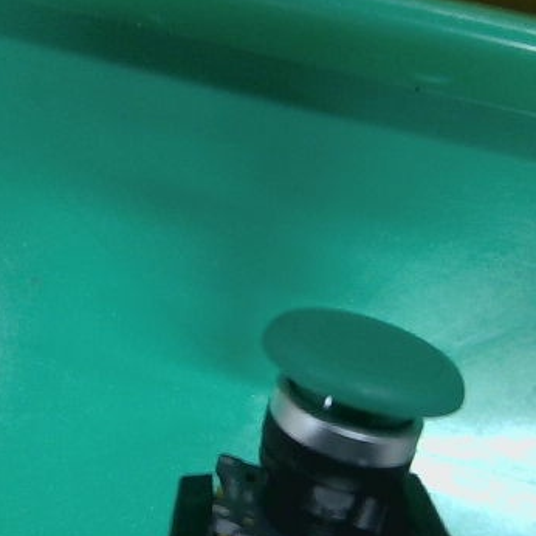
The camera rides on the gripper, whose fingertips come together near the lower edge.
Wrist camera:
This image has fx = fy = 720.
Euclidean distance to the green tray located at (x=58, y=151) from fingertips:
13.2cm
